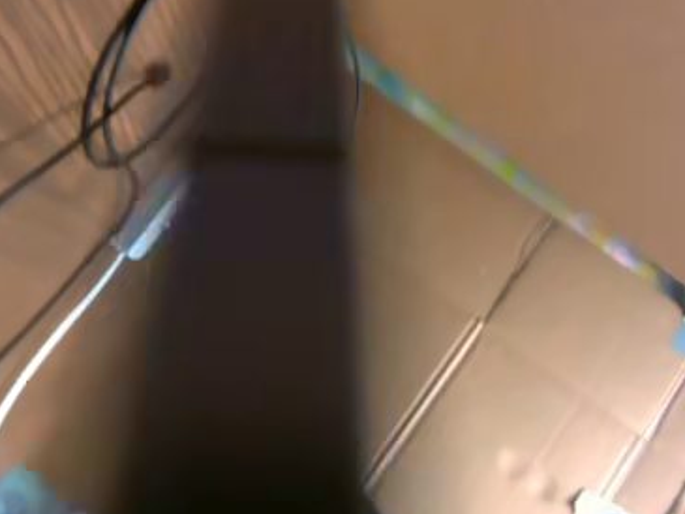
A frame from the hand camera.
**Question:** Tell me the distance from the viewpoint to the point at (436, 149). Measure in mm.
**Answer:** 1048 millimeters

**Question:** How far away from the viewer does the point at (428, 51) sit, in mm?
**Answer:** 854 millimeters

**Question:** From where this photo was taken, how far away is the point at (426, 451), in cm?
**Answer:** 97.4 centimeters

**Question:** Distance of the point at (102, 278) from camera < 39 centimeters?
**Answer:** No

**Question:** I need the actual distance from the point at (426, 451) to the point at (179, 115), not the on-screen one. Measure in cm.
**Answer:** 68.3 centimeters

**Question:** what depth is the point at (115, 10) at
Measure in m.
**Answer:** 0.319 meters

